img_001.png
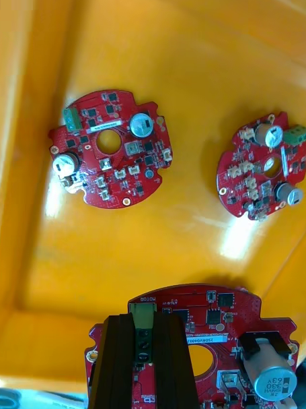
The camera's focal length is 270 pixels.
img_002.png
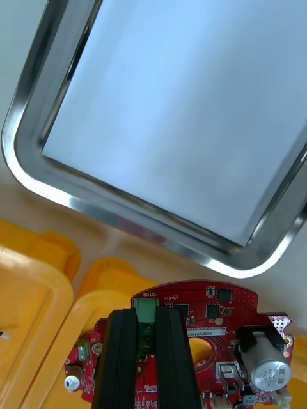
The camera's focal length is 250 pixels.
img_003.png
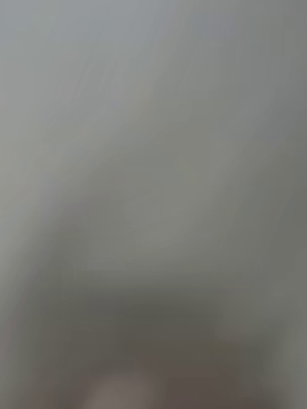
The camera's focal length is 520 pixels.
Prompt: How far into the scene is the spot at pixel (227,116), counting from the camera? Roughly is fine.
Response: 12 cm, roughly.

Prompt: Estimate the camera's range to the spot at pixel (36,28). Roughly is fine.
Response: 11 cm, roughly.

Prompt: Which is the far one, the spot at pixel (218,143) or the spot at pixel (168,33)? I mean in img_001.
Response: My answer is the spot at pixel (218,143).

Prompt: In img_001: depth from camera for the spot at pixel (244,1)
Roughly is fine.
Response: 18 cm.

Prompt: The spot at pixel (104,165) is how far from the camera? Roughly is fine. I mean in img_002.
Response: 22 cm.

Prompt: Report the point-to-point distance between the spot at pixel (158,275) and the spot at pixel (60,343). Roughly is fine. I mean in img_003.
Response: Straight line: 3 cm.

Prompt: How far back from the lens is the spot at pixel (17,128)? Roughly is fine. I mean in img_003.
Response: Depth: 11 cm.

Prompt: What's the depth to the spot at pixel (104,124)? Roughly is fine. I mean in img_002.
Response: Roughly 21 cm.

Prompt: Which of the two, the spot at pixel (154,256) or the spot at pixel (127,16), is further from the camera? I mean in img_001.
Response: The spot at pixel (154,256) is the farther one.

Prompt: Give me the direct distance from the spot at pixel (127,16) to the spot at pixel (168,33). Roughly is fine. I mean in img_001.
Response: I get 3 cm.

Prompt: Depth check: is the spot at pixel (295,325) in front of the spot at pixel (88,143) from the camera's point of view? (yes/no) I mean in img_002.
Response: No.

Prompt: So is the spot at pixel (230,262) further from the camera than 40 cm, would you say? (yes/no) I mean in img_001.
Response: No.

